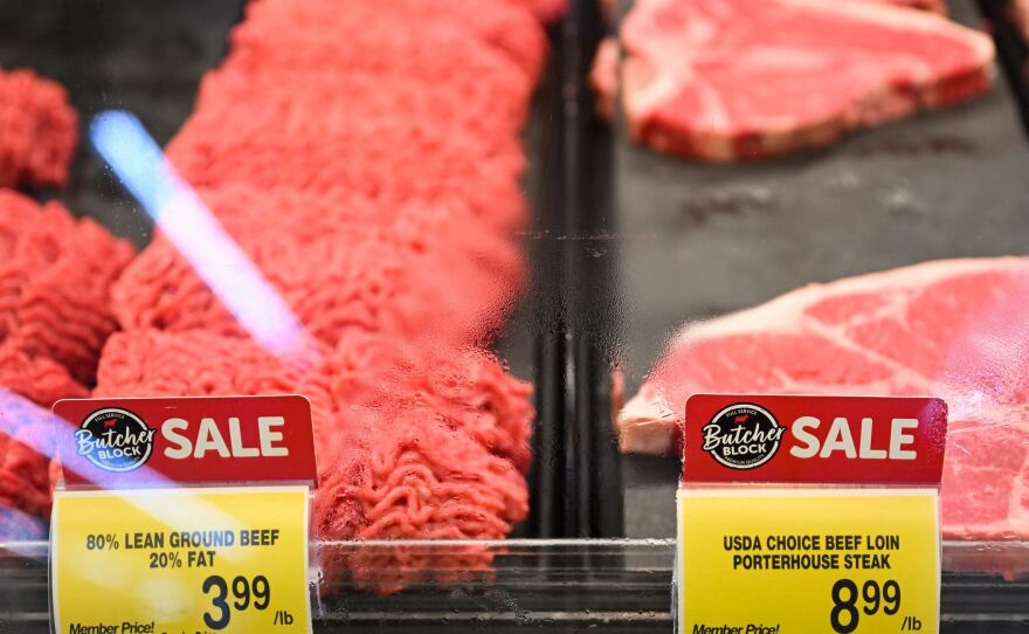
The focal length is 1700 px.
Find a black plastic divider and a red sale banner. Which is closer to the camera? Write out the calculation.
Black plastic divider: at (550, 310), depth ≈ 67.4 cm
Red sale banner: at (814, 439), depth ≈ 58.6 cm
Comparison: 58.6 < 67.4
Closer to the camera: red sale banner
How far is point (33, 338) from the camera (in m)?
0.76
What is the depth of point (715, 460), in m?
0.59
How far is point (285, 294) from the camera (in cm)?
76.5
